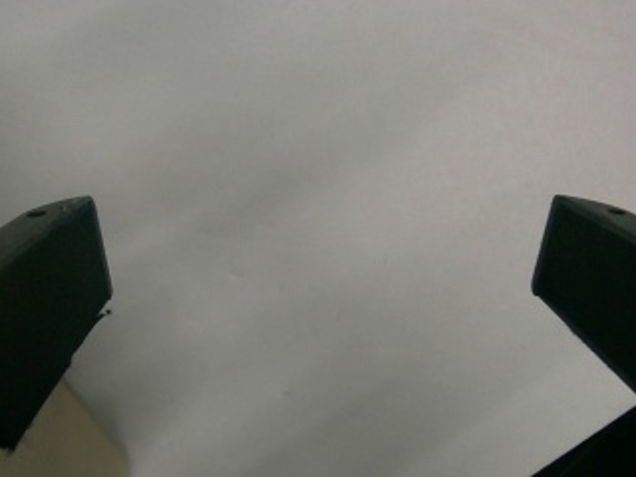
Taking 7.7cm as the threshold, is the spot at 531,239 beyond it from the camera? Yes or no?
Yes
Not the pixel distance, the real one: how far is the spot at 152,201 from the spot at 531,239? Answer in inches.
6.3
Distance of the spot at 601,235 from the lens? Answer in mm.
68
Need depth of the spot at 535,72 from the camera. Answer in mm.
178
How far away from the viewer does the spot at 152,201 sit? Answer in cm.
15.7
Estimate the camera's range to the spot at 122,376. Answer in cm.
16.6
